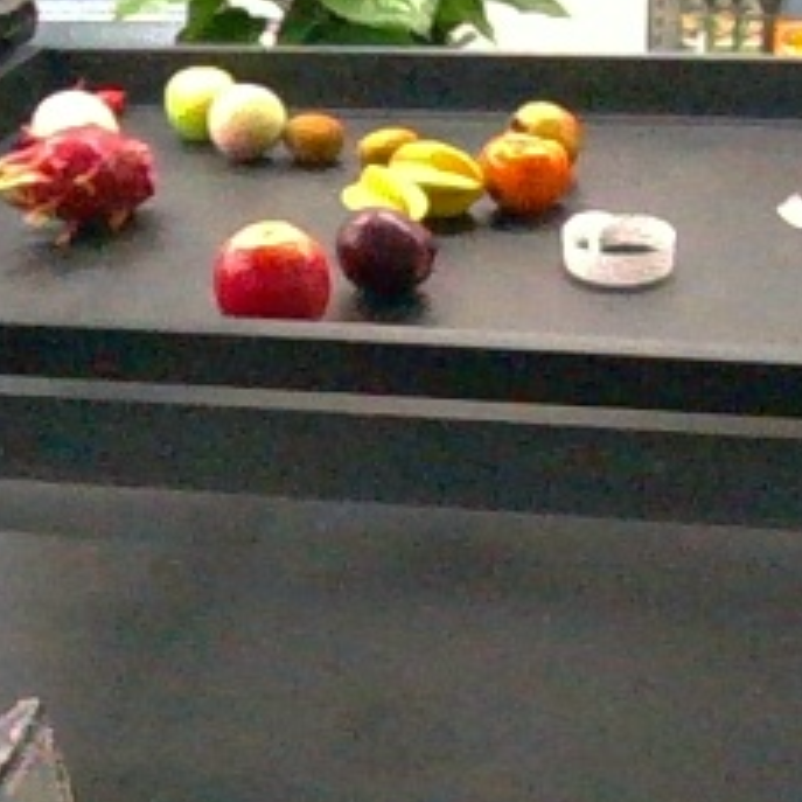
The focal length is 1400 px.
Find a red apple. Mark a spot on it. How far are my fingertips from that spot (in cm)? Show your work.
Where the fingertips would meet: pixel (599, 736), depth ~ 10.0 cm
Red apple: pixel (271, 267), depth ~ 109.7 cm
Ahead = object depth - fingertip depth = 109.7 - 10.0 = 99.7 cm
Right of the fingertips ~ -17.9 cm
Down from the fingertips ~ -14.4 cm
Straight-line distance = sqrt(ahead**2 + right**2 + down**2) = sqrt(99.7**2 + (-17.9)**2 + (-14.4)**2) = 102.3 cm
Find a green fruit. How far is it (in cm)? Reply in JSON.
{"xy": [194, 89], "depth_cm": 149.6}
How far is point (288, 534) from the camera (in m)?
0.87
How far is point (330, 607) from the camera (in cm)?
80.8
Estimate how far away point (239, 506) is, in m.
0.90
